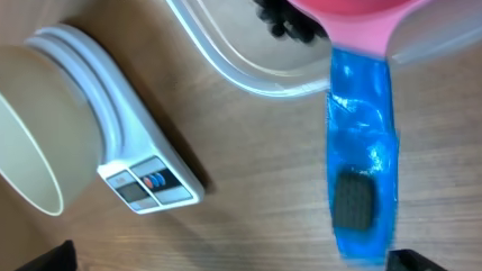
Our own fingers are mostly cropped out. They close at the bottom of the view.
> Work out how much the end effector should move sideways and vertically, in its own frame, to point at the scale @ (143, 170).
left 3.8in; down 4.6in
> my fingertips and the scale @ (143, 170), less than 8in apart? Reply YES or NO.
NO
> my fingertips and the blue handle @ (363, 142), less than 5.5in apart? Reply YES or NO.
YES
